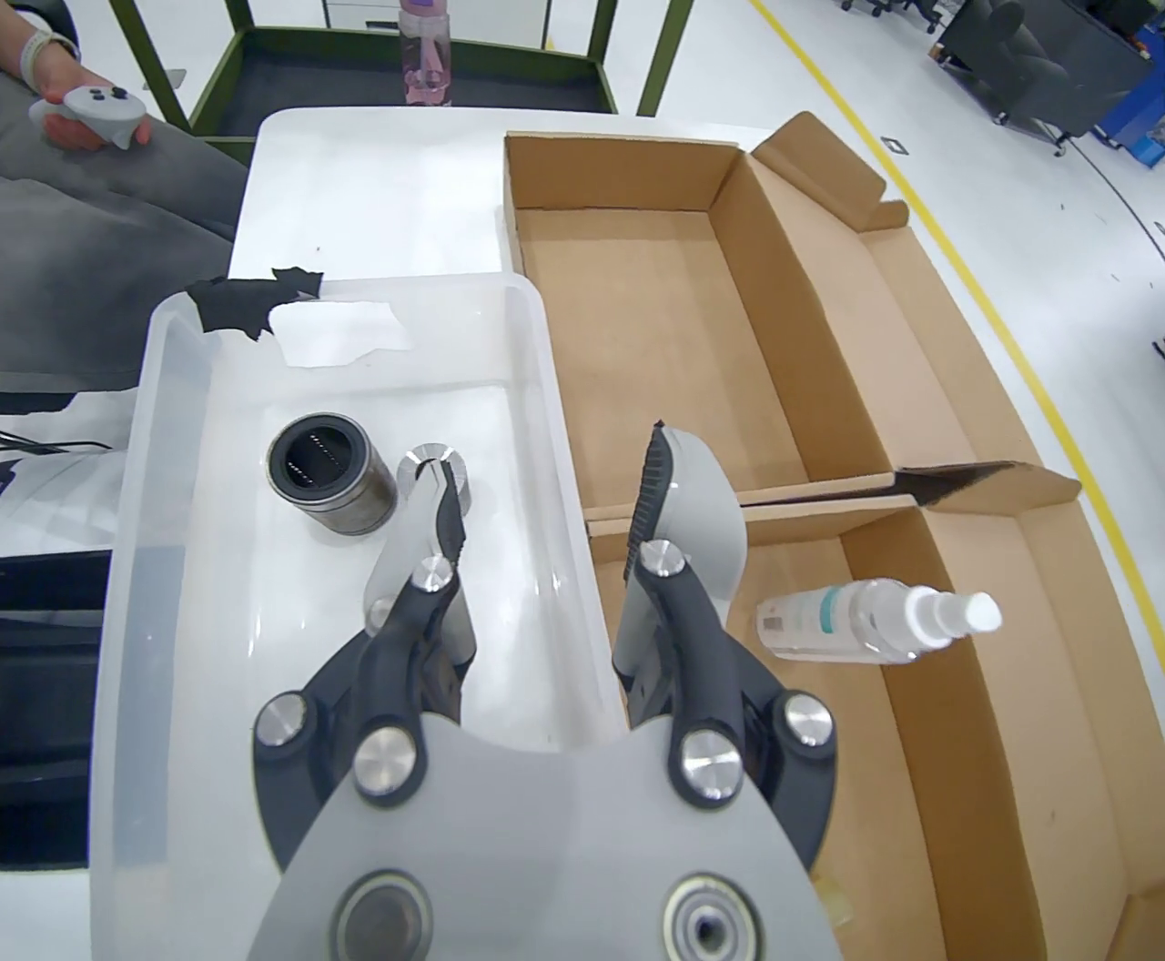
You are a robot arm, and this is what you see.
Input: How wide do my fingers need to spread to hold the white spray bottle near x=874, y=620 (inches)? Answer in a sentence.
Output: To grasp the white spray bottle near x=874, y=620, the gripper must open about 1.6 in.
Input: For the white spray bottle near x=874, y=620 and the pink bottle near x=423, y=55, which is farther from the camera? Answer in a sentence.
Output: Of the white spray bottle near x=874, y=620 and the pink bottle near x=423, y=55, the one sitting further away is the pink bottle.
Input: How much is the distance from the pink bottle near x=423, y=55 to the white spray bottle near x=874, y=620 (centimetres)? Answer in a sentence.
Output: distance from the pink bottle near x=423, y=55 to the white spray bottle near x=874, y=620 is roughly 90.1 cm
